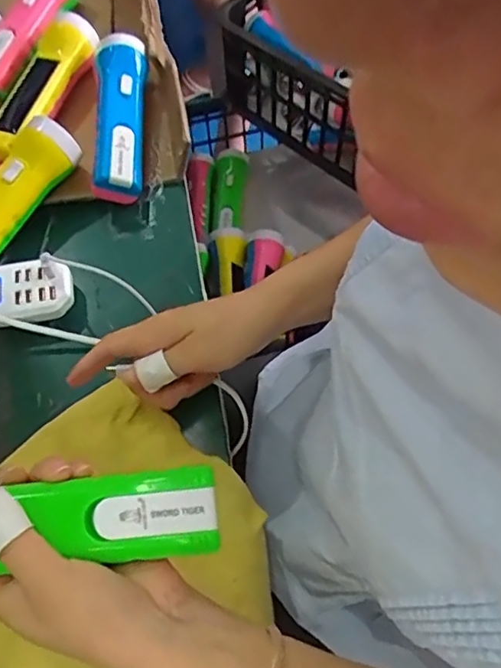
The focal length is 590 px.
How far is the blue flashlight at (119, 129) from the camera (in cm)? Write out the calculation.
Opposite edges: (122, 33), (117, 203)
True size ≈ 15.8 cm
Apparent size = √((122 − 117)² + (203 − 33)²) = 170 px
Distance = focal length × true size ÷ apparent size = 590 × 15.8 ÷ 170 = 54.8 cm
